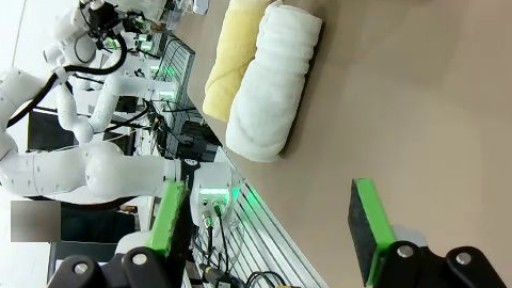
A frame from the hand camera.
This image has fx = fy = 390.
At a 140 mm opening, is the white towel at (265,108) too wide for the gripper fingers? no
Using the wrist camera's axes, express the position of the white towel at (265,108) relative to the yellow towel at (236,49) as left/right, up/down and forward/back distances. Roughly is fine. right by 53 mm, down by 96 mm, back by 155 mm
